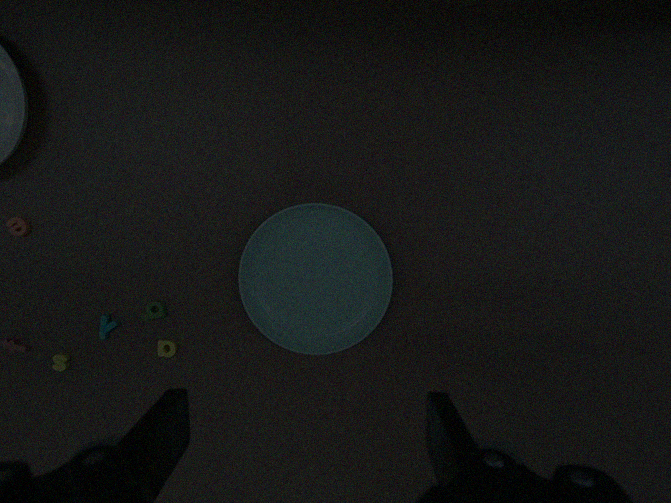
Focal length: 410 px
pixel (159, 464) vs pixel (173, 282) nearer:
pixel (159, 464)
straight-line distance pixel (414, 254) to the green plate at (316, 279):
5.3 inches
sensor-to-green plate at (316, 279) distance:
21.3 inches
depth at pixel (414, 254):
21.2 inches
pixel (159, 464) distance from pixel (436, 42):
21.0 inches
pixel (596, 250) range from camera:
21.0 inches
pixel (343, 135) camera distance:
20.5 inches
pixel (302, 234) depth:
20.9 inches
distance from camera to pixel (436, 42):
19.8 inches
